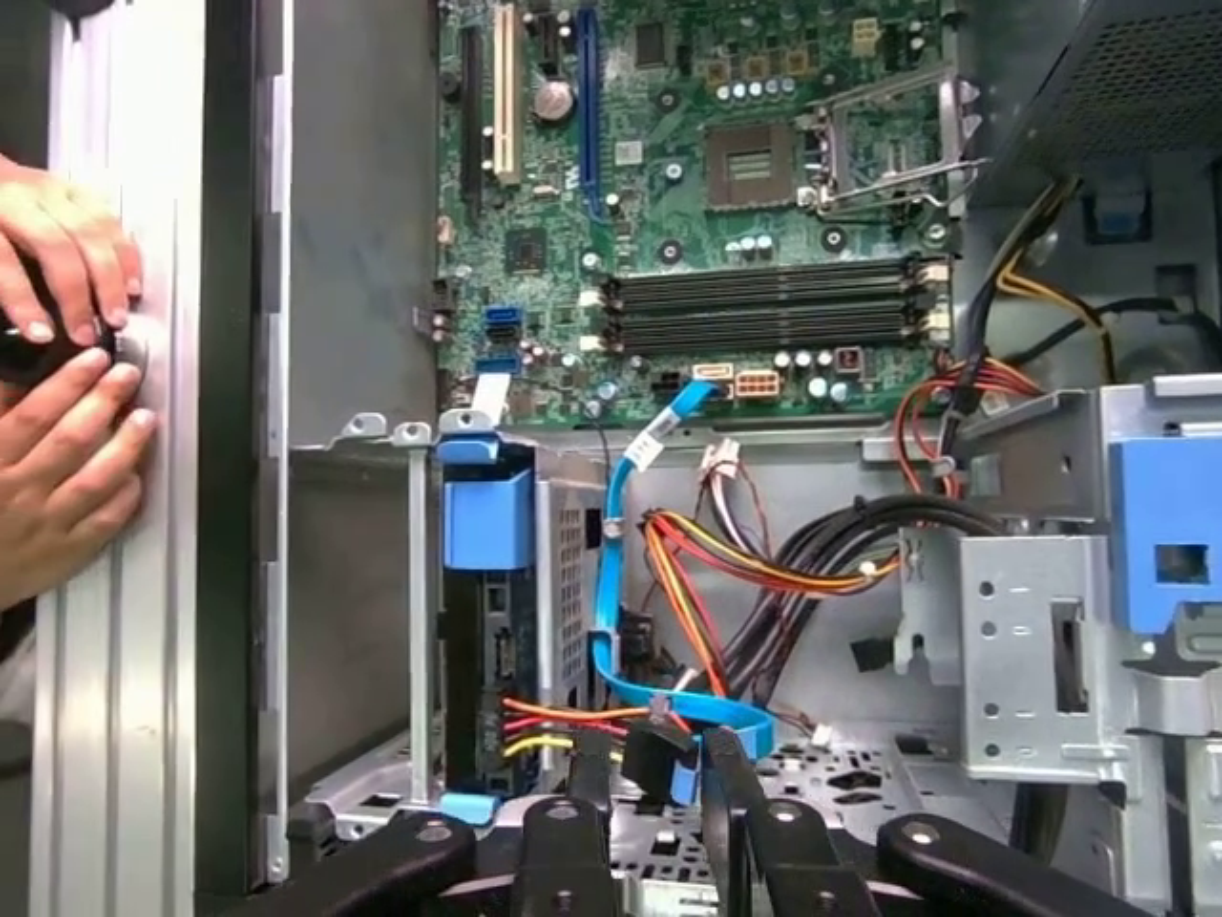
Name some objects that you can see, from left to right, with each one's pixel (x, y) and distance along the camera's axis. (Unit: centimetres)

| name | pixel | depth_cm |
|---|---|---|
| aluminum profile | [113, 824] | 43.1 |
| open metal computer case | [272, 165] | 23.4 |
| black RAM slot | [470, 37] | 38.1 |
| green motherboard | [640, 199] | 36.3 |
| white cable connector | [722, 459] | 34.7 |
| black cable bundle | [755, 658] | 29.1 |
| black cable bundle | [1043, 213] | 30.9 |
| black cable bundle | [1165, 310] | 31.7 |

